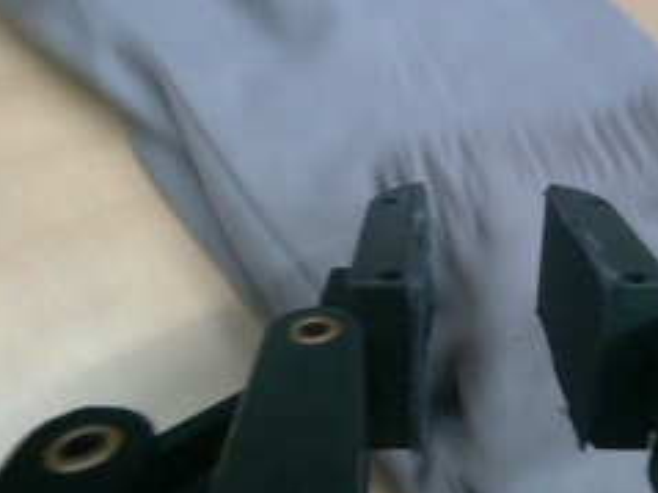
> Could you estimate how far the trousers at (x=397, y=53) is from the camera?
Roughly 8.2 inches
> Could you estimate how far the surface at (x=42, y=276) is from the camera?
Roughly 6.5 inches
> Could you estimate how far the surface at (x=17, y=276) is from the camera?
Roughly 6.5 inches
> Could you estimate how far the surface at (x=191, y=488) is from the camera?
Roughly 2.6 inches
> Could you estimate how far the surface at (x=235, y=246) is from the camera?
Roughly 6.5 inches
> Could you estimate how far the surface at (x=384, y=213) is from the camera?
Roughly 3.7 inches
